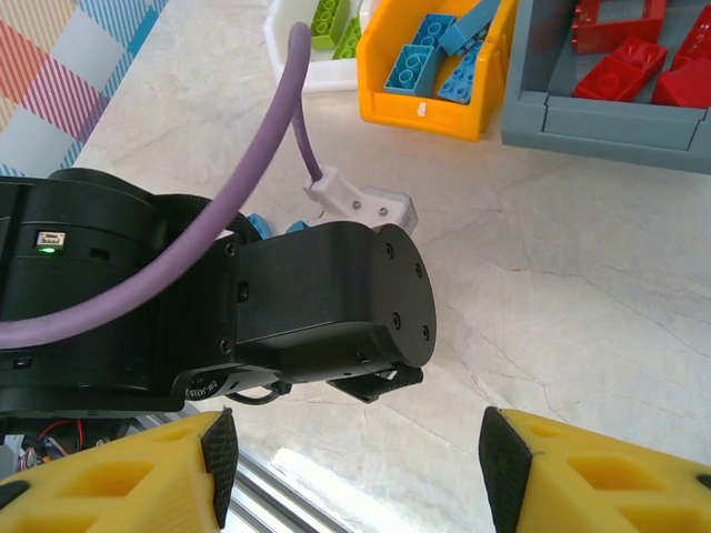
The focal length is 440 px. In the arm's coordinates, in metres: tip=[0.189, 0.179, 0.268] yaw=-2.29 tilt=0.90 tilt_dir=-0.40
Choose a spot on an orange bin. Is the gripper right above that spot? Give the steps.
Orange bin: pixel (396, 21)
Where the gripper would land: (490, 436)
Error right in the image: about -0.033 m
Error up in the image: about 0.358 m
Image right, in the arm's axes = (cos(yaw), sin(yaw)) = (cos(-2.29), sin(-2.29)) = (-0.659, -0.752)
Image up, in the arm's axes = (-sin(yaw), cos(yaw)) = (0.752, -0.659)
Move = error right * image right + error up * image up = -0.033 * (-0.659, -0.752) + 0.358 * (0.752, -0.659) = (0.291, -0.211) m
Target = tip + move = (0.189, 0.179) + (0.291, -0.211) = (0.480, -0.032) m
Length of the move = sqrt(0.291^2 + (-0.211)^2) = 0.359 m
Lined up (within 0.02 m)? 0.359 >= 0.02, so no
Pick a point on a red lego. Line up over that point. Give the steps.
Red lego: pixel (593, 38)
Where the gripper would land: (490, 436)
Error right in the image: about 0.123 m
Error up in the image: about 0.304 m
Image right, in the arm's axes = (cos(yaw), sin(yaw)) = (cos(-2.29), sin(-2.29)) = (-0.659, -0.752)
Image up, in the arm's axes = (-sin(yaw), cos(yaw)) = (0.752, -0.659)
Move = error right * image right + error up * image up = 0.123 * (-0.659, -0.752) + 0.304 * (0.752, -0.659) = (0.148, -0.293) m
Target = tip + move = (0.189, 0.179) + (0.148, -0.293) = (0.337, -0.114) m
Length of the move = sqrt(0.148^2 + (-0.293)^2) = 0.328 m
Already lined up (within 0.02 m)? 0.328 >= 0.02, so no
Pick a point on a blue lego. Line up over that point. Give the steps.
Blue lego: pixel (464, 28)
Where the gripper would land: (490, 436)
Error right in the image: about 0.026 m (as if seen from straight overhead; perspective puts the point's pixel left of the landing spot)
Error up in the image: about 0.336 m
Image right, in the arm's axes = (cos(yaw), sin(yaw)) = (cos(-2.29), sin(-2.29)) = (-0.659, -0.752)
Image up, in the arm's axes = (-sin(yaw), cos(yaw)) = (0.752, -0.659)
Move = error right * image right + error up * image up = 0.026 * (-0.659, -0.752) + 0.336 * (0.752, -0.659) = (0.236, -0.241) m
Target = tip + move = (0.189, 0.179) + (0.236, -0.241) = (0.425, -0.062) m
Length of the move = sqrt(0.236^2 + (-0.241)^2) = 0.337 m
Already lined up (within 0.02 m)? 0.337 >= 0.02, so no
